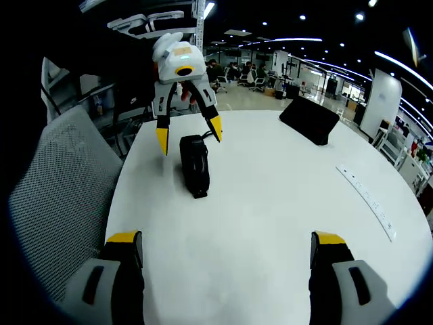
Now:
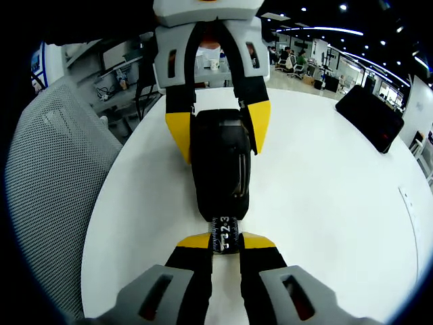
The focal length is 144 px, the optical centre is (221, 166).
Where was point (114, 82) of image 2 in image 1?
[90, 108]
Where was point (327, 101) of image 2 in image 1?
[274, 114]
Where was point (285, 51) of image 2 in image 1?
[247, 66]
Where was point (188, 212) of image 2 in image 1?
[179, 192]
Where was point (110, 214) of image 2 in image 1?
[126, 203]
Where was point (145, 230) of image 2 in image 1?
[154, 206]
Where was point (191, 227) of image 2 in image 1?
[182, 198]
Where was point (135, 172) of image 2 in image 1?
[139, 177]
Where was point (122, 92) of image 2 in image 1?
[99, 118]
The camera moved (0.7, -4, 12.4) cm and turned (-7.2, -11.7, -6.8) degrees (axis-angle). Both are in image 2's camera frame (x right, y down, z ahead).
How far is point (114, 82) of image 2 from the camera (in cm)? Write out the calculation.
Match in image 1: (90, 108)
Lens distortion: too large to triangulate
Depth by eye ~ 85.8 cm
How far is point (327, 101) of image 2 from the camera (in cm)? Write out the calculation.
Match in image 1: (274, 114)
Lens distortion: too large to triangulate
Depth by eye ~ 38.7 cm
